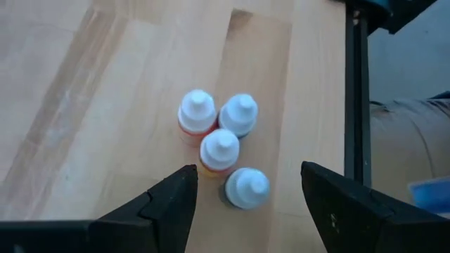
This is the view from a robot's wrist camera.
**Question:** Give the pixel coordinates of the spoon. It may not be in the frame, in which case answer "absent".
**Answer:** absent

